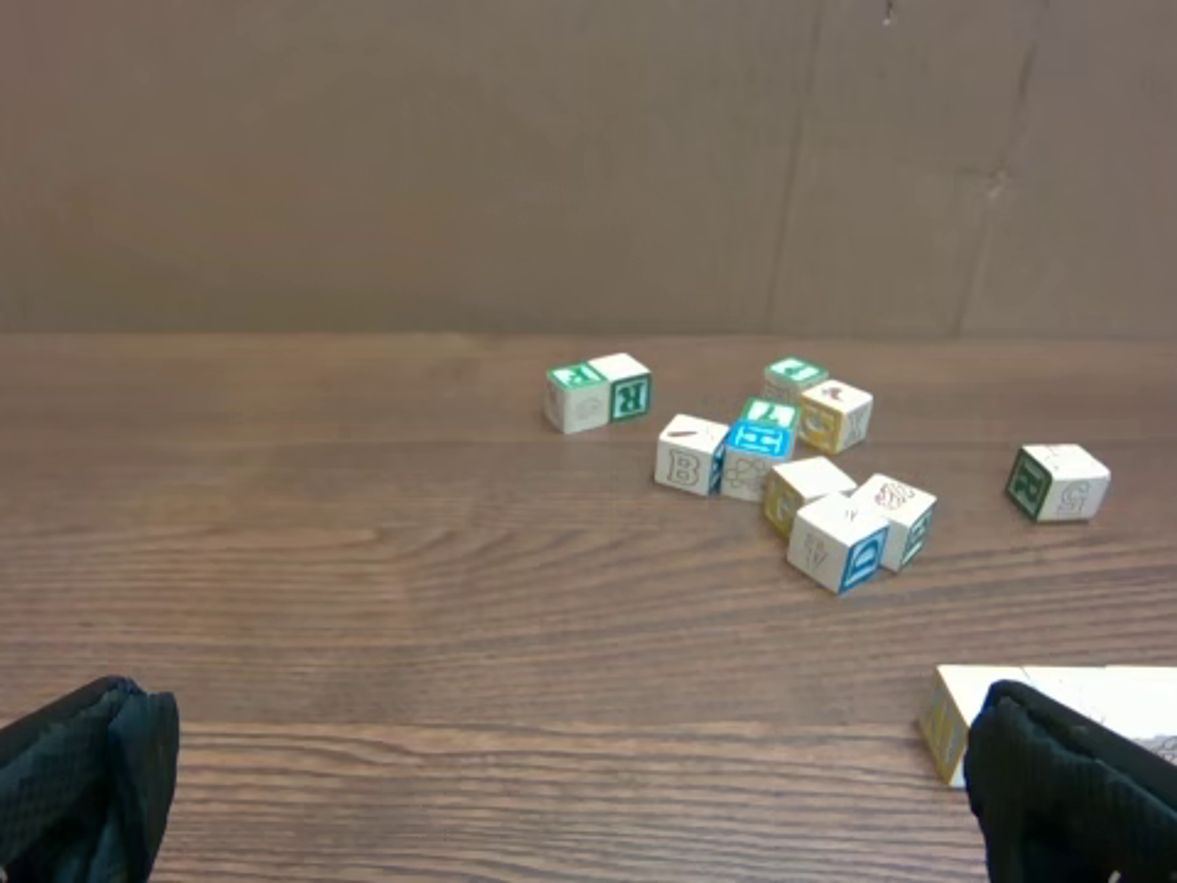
- Suppose a sheet of paper hides the photo's right half. Would most of the T-lettered cube located at (1060, 479) be hidden?
[A] yes [B] no
- A
- For someone standing opposite the camera and facing it, is the letter cube located at (842, 531) to their right or left of the T-lettered cube located at (1060, 479)?
[A] left [B] right
- B
